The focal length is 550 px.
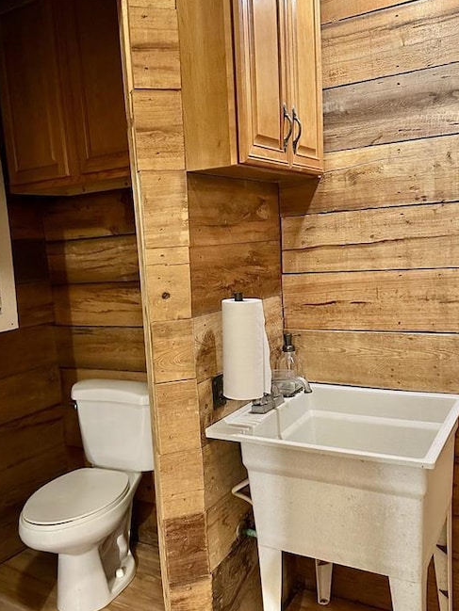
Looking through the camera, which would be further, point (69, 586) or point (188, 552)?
point (69, 586)

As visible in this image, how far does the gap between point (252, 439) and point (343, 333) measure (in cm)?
67

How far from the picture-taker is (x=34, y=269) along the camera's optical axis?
266 centimetres

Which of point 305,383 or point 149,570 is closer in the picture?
point 305,383

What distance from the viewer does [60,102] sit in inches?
85.2

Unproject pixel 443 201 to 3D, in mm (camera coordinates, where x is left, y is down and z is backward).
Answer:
(-700, -340, -1851)

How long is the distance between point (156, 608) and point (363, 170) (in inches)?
73.3

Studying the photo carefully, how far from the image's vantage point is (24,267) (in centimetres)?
261

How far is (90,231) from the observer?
2580 mm

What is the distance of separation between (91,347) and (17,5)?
151 cm

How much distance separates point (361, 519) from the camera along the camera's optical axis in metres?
1.51

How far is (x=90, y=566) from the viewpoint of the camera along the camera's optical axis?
217cm

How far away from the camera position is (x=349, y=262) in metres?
2.02

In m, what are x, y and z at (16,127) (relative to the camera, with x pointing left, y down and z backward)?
(0.91, -0.76, -2.32)

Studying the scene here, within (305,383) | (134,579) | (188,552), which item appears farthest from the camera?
(134,579)

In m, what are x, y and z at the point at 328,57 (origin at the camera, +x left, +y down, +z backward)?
(-0.35, -0.87, -1.97)

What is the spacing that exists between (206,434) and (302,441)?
1.29 ft

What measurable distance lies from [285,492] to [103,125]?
148 centimetres

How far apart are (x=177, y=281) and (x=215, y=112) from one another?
1.56 ft

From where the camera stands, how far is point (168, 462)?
1613 mm

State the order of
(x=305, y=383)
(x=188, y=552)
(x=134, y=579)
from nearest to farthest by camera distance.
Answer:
(x=188, y=552) → (x=305, y=383) → (x=134, y=579)

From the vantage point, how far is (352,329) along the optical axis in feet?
6.70

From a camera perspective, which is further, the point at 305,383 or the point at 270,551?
the point at 305,383
